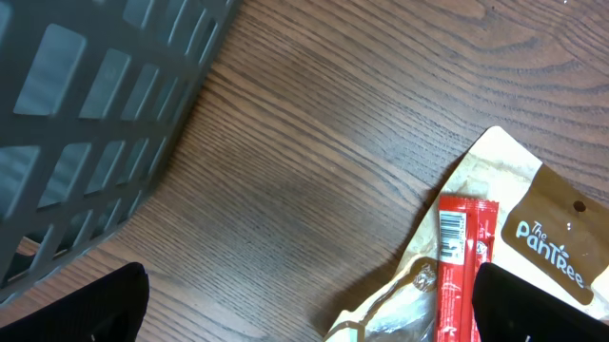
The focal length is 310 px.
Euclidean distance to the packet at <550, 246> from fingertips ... 188mm
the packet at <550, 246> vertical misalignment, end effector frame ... down: 58mm
